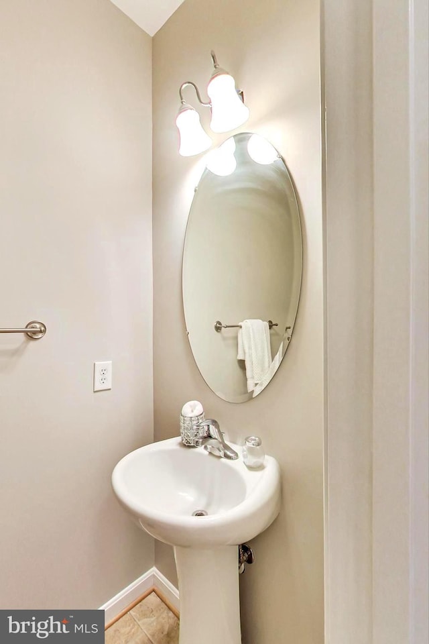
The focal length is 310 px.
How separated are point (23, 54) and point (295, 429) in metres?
1.57

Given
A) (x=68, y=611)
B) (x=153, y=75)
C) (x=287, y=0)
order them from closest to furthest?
(x=287, y=0)
(x=68, y=611)
(x=153, y=75)

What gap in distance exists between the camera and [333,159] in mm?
318

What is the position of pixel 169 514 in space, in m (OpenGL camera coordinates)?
(-0.12, -0.50, -0.80)

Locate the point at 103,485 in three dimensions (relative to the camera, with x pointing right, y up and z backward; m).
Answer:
(-0.47, -0.69, -1.30)

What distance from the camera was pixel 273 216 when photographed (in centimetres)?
102

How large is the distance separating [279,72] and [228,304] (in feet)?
2.53

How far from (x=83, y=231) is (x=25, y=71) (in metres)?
0.56

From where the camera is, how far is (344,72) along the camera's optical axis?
0.31m

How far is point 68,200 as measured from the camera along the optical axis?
3.90 feet

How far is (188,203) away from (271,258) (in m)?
0.51

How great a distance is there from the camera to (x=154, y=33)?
1.47m

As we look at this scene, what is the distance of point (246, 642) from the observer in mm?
1107

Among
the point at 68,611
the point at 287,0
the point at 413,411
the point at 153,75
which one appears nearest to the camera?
the point at 413,411

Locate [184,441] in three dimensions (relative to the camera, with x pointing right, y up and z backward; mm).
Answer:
(-113, -450, -1168)

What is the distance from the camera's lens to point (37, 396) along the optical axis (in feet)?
3.64

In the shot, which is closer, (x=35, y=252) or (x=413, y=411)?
(x=413, y=411)

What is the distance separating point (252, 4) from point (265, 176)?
607 millimetres

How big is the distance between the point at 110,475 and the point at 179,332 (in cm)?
68

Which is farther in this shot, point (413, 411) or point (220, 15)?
point (220, 15)

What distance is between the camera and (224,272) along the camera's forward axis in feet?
3.89

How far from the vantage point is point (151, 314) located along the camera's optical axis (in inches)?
59.2

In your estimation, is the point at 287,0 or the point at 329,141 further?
the point at 287,0
